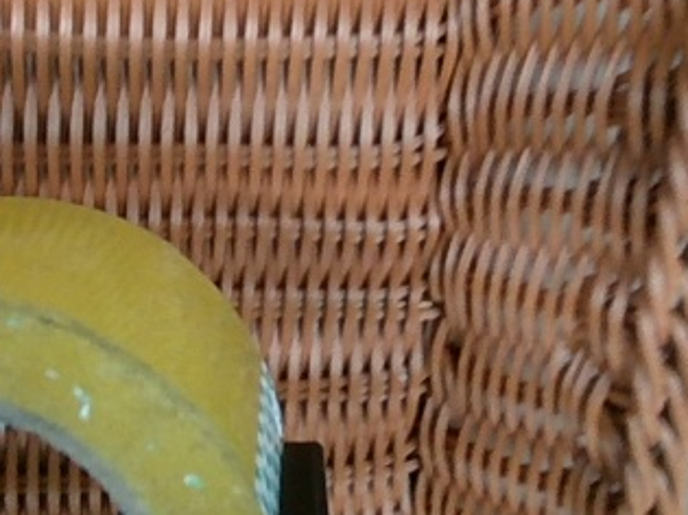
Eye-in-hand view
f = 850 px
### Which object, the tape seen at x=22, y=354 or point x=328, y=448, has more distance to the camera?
point x=328, y=448

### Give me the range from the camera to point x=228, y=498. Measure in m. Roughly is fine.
0.11

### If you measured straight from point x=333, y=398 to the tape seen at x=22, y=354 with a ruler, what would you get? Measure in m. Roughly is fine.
0.12

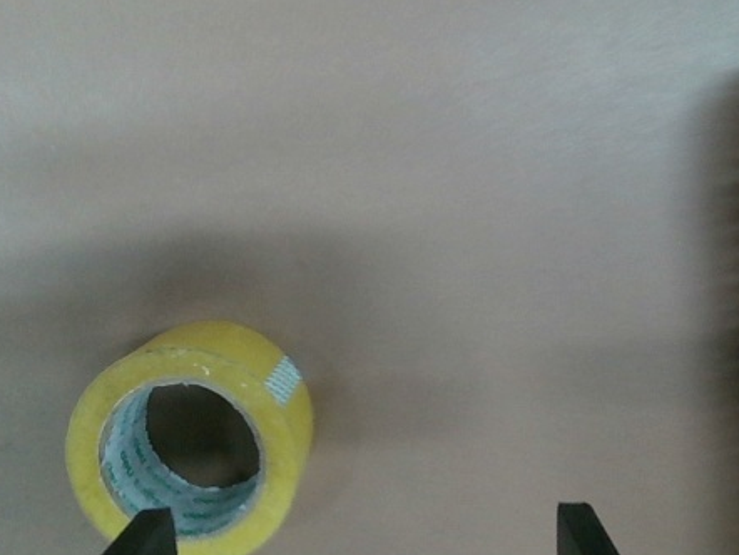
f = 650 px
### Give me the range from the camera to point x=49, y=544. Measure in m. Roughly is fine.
0.34

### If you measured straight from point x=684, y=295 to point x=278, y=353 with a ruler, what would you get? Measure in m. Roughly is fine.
0.19

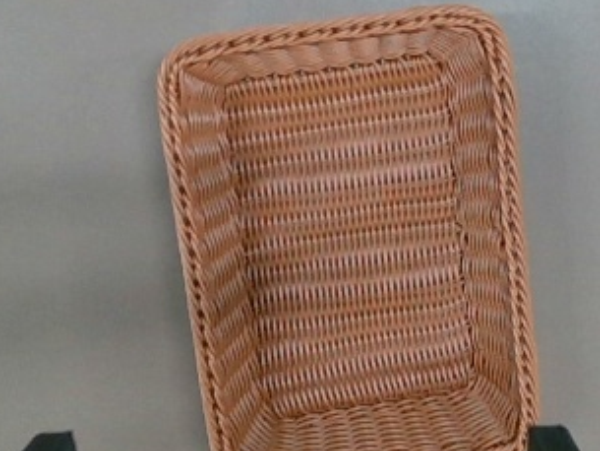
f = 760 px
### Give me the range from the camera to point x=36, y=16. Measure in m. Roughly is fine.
0.58

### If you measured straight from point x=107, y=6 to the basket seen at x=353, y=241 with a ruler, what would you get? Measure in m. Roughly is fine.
0.26

